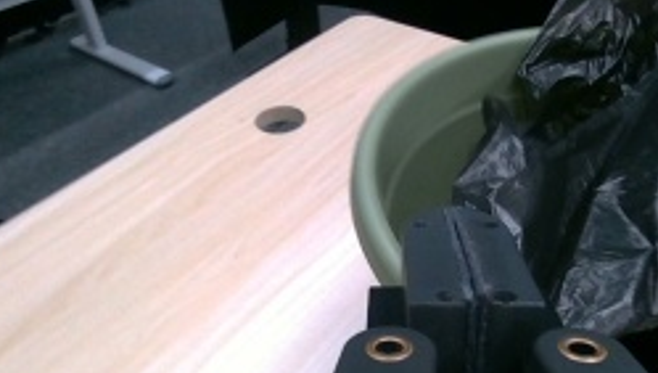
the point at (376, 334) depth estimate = 75 millimeters
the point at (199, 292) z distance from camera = 422 millimeters
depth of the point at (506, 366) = 79 millimeters
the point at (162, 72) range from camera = 1992 millimeters
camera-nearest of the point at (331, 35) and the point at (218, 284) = The point at (218, 284)
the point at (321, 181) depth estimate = 507 millimeters
